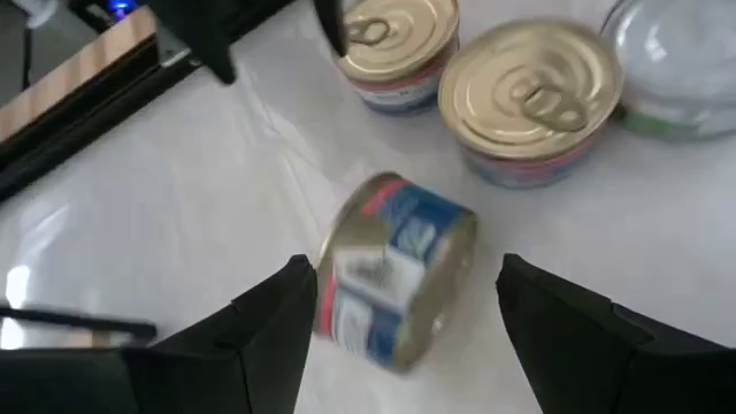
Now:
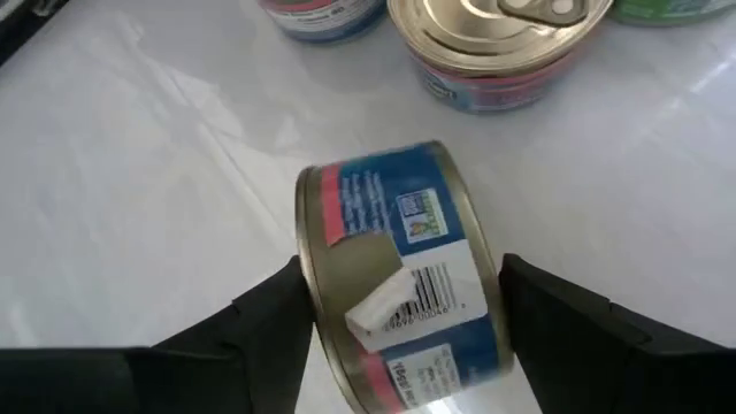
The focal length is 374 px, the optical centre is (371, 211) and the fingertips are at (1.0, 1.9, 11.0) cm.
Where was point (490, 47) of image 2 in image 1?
[509, 139]
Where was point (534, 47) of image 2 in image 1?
[543, 144]
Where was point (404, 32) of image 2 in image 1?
[446, 119]
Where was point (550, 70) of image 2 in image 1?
[556, 162]
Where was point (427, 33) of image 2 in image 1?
[464, 123]
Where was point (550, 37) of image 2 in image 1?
[556, 138]
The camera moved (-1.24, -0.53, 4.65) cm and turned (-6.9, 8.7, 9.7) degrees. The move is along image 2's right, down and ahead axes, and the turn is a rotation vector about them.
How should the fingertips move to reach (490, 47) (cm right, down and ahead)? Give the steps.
In image 1: (509, 139)
Lens distortion: small
With the camera's turn undone = (509, 139) rotated by (6.9, -8.7, -9.7) degrees = (434, 77)
Disparity in x = 434 - 490 = -56 px
Pixels from centre = 434 - 371 = 63 px
Depth = (focal length * move right - pixels from centre * move ahead) / disparity = (374 * (-1.24) - 63 * 4.65) / (-56) = (-463.76 - 292.95) / (-56) = -756.71 / (-56) = 13.5 cm
Right of the camera = (x - centre x) * depth / focal length = (490 - 371) * 13.5 / 374 = 4.3 cm
Down from the camera = (y - centre y) * depth / focal length = (47 - 211) * 13.5 / 374 = -5.9 cm
From the fingertips = (right, down, depth) - fingertips = (4.3, -5.9, 13.5) - (1.0, 1.9, 11.0) = (3.3, -7.8, 2.5) cm
Would closing now pinch that exact spot? no
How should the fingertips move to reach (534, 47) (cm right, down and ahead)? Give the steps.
In image 1: (543, 144)
Lens distortion: small
With the camera's turn undone = (543, 144) rotated by (6.9, -8.7, -9.7) degrees = (466, 78)
Disparity in x = 466 - 534 = -68 px
Pixels from centre = 466 - 371 = 95 px
Depth = (focal length * move right - pixels from centre * move ahead) / disparity = (374 * (-1.24) - 95 * 4.65) / (-68) = (-463.76 - 441.75) / (-68) = -905.51 / (-68) = 13.3 cm
Right of the camera = (x - centre x) * depth / focal length = (534 - 371) * 13.3 / 374 = 5.8 cm
Down from the camera = (y - centre y) * depth / focal length = (47 - 211) * 13.3 / 374 = -5.8 cm
From the fingertips = (right, down, depth) - fingertips = (5.8, -5.8, 13.3) - (1.0, 1.9, 11.0) = (4.8, -7.7, 2.3) cm
Would closing now pinch that exact spot? no
